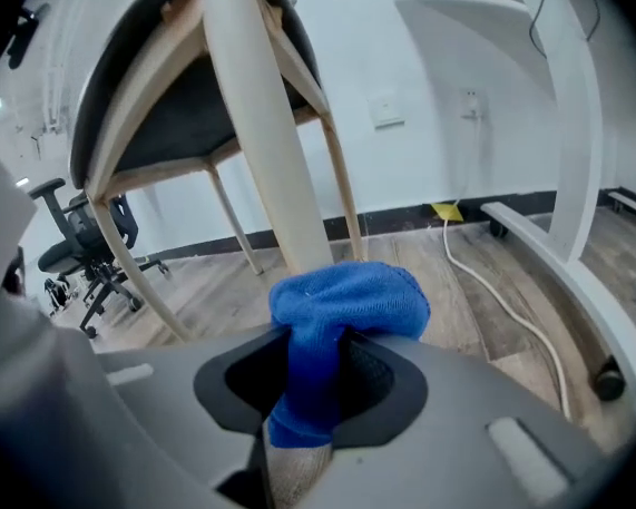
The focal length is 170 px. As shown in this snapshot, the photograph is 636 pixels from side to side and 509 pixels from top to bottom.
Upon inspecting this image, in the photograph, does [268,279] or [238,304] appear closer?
[238,304]

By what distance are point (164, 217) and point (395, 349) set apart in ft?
4.509

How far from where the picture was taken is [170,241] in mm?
985

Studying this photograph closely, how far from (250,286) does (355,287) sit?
48.6 cm

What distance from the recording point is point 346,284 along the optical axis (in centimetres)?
9.3

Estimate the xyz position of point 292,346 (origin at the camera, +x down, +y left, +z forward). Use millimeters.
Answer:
(54, 15, 92)

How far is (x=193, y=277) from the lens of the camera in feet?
2.274

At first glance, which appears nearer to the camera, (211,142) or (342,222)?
(211,142)

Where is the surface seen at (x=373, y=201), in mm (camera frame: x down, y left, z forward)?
(-168, -177, 501)

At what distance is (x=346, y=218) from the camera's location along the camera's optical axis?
1.293 feet

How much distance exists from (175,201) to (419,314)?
1.161 m

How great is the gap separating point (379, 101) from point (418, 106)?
0.109m

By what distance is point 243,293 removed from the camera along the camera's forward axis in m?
0.488

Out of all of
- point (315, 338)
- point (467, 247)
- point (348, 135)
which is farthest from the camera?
point (348, 135)

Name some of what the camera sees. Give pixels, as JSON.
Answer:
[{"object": "pale wooden chair leg", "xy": [262, 140]}]

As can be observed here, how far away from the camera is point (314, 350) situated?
0.288 ft

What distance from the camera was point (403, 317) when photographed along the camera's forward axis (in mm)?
83

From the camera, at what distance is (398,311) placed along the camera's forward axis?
0.273 feet
